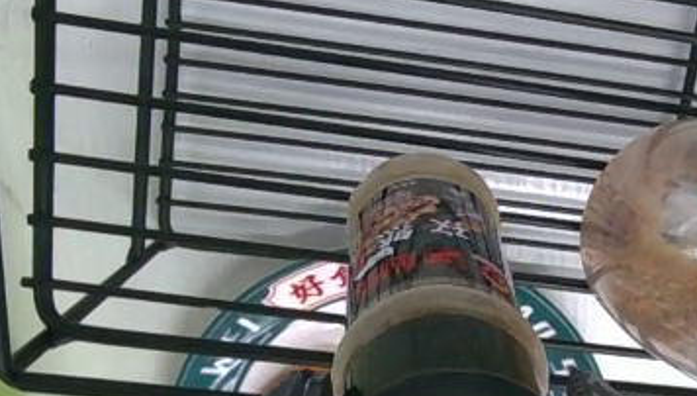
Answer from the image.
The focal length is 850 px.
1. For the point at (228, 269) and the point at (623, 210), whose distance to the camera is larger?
the point at (228, 269)
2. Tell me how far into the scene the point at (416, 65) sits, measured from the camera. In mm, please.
360 mm
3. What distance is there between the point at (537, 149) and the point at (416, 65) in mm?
63 mm
